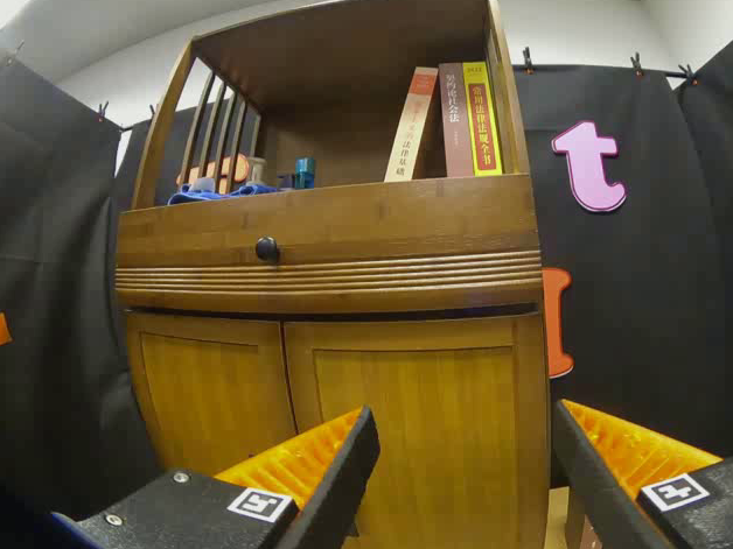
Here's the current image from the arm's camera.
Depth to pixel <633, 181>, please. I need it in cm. The depth is 54.0cm.
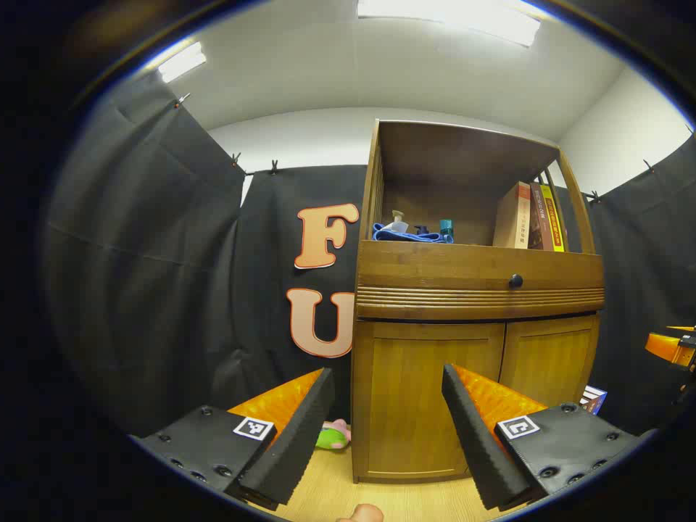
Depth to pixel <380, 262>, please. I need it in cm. The depth is 39.7cm.
